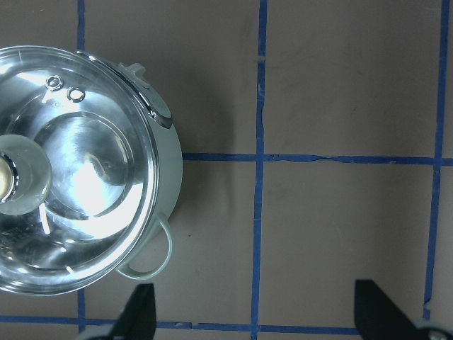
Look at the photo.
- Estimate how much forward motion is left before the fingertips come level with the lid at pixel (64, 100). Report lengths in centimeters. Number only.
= 20.6
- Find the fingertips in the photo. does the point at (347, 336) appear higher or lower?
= lower
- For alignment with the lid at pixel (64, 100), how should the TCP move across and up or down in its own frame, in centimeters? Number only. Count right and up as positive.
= [-18.9, 11.0]
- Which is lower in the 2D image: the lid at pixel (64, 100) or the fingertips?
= the fingertips
